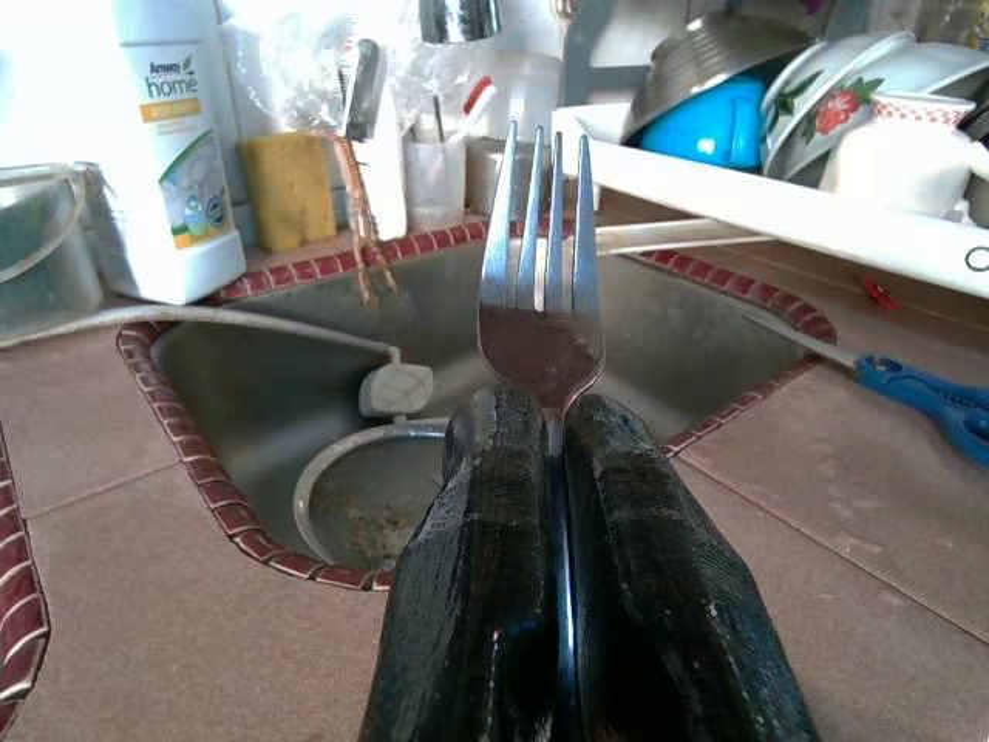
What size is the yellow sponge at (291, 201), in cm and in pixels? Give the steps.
Real size ≈ 8.9 cm
Edge pixels: (279, 135), (299, 244)
Size in the image = √((299 - 279)² + (244 - 135)²) = 111 px
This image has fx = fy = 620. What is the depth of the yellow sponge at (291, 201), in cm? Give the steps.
Depth = focal length · real size / size in the image = 620 · 8.9 / 111 = 49.7 cm
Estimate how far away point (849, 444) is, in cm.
31.1
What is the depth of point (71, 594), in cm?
22.6
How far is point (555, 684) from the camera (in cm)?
6.1
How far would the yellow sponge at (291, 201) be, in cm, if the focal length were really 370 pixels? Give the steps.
Depth = focal length · real size / size in the image = 370 · 8.9 / 111 = 29.7 cm
